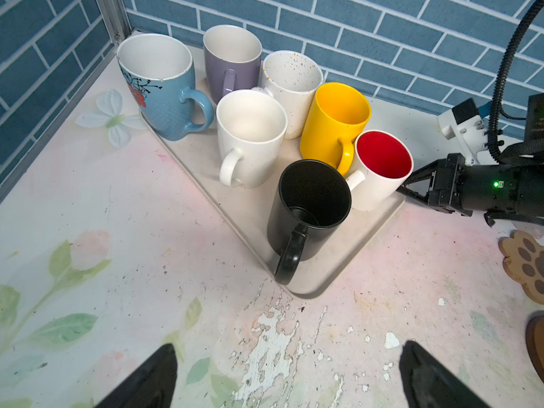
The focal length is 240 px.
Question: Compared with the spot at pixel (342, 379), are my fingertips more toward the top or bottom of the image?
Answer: The fingertips are closer to the top edge than the spot at pixel (342, 379).

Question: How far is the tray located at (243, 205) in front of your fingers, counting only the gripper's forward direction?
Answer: 24.3cm in the pointing direction.

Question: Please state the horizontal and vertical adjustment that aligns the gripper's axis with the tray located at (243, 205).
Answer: The in-plane displacement from the gripper axis to the tray located at (243, 205) amounts to 6.5cm left and 6.2cm down.

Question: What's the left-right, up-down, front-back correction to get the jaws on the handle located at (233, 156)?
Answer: 6.0cm left, 1.7cm up and 19.5cm forward to reach the handle located at (233, 156).

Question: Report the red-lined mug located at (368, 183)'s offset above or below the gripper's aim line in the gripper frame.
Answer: For the arm to point straight at the red-lined mug located at (368, 183), its up/down shift in the tool frame is 3.1cm down.

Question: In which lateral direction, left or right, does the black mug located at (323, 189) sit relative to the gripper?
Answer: That's right.

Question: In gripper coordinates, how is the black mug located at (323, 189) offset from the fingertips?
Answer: In the gripper frame, the offset from the fingertips to the black mug located at (323, 189) is 4.4cm right, 3.0cm down and 22.0cm forward.

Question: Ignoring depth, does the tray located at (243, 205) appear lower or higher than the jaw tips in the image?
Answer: In the image, the tray located at (243, 205) appears higher than the jaw tips.

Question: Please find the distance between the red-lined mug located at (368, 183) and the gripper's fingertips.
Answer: 26.8cm in a straight line.

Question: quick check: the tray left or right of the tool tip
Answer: Left, judging by the image.

